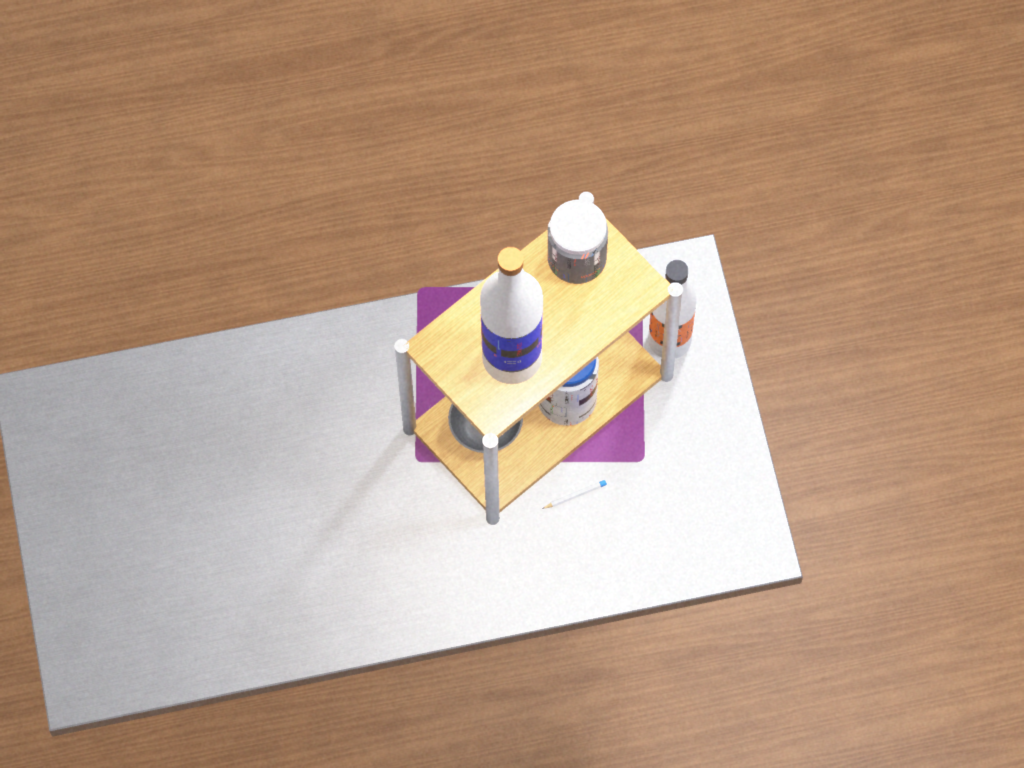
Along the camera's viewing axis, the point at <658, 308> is 424 cm out.
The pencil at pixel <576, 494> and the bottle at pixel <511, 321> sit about 49 cm from each other.
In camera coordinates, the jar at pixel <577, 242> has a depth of 400 cm.
